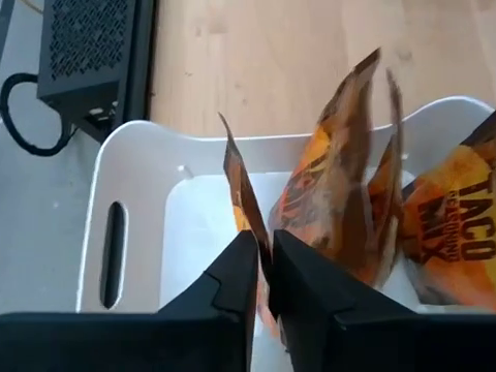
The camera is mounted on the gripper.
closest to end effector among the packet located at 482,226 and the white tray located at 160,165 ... packet
